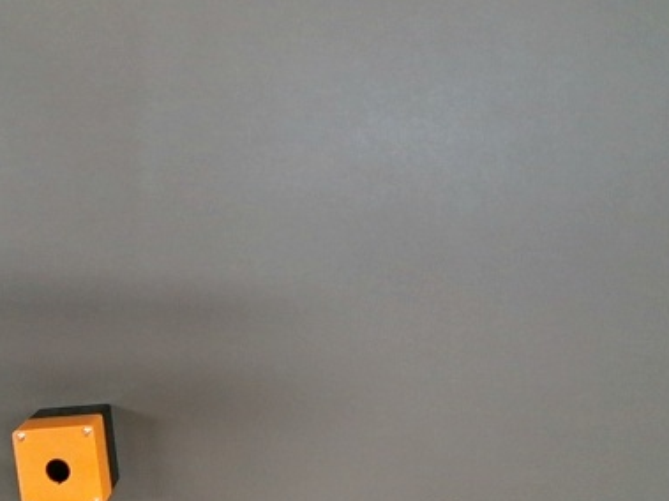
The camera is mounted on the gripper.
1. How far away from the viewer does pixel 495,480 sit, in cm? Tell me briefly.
Seen from the camera, pixel 495,480 lies at a depth of 65.8 centimetres.
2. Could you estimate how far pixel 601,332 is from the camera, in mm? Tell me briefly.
Seen from the camera, pixel 601,332 lies at a depth of 651 millimetres.
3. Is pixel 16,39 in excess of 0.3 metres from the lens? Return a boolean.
True
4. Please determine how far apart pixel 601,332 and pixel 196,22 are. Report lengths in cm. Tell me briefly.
Measured point to point, pixel 601,332 and pixel 196,22 are 46.3 centimetres apart.
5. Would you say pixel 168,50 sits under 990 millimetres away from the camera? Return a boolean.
True
